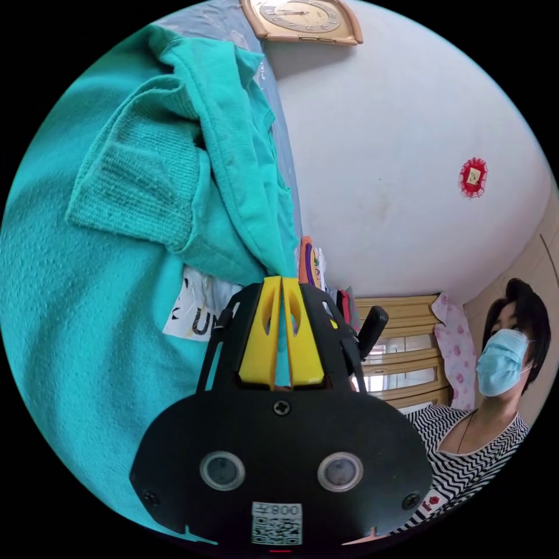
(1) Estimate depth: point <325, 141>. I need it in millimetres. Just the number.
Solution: 638
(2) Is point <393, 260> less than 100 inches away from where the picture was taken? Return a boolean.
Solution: true
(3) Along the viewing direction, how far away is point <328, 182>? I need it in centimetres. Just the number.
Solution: 85.6
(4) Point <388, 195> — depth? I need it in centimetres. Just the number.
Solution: 84.4
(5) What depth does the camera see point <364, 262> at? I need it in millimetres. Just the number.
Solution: 1487
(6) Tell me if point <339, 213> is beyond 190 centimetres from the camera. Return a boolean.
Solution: false
